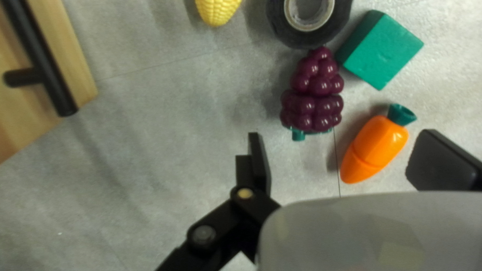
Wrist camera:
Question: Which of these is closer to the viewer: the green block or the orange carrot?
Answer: the green block

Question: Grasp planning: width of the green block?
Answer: 43 mm

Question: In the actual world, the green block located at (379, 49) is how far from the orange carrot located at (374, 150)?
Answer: 79 mm

